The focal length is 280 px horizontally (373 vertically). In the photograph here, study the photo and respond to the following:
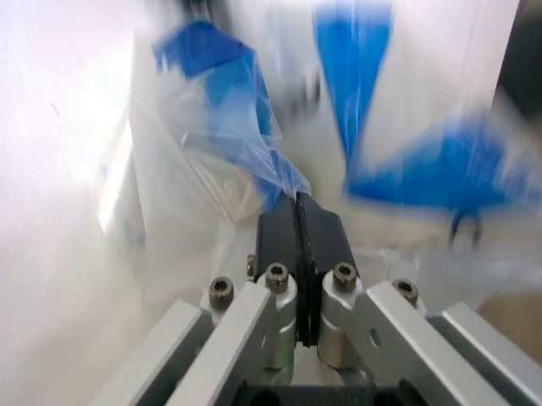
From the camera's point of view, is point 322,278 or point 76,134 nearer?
point 322,278

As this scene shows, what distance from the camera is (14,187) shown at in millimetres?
213

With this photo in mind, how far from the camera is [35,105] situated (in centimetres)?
19.9

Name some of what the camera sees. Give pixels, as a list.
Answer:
- bag [229,110]

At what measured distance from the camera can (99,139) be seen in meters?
0.23

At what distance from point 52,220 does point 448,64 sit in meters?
0.52

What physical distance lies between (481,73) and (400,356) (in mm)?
564

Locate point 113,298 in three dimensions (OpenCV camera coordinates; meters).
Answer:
(-0.167, 0.075, 0.296)

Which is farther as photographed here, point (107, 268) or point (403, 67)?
point (403, 67)

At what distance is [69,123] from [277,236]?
0.20 meters

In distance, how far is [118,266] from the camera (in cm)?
28.5

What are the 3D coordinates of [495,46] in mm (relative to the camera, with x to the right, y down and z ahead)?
(384, -201, 462)

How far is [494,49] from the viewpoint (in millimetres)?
464

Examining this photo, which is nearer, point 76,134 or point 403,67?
point 76,134

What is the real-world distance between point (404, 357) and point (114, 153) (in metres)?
0.24

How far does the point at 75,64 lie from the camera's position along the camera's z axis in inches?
7.93

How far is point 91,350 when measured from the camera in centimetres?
31.0

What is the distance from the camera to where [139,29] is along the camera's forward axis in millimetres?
211
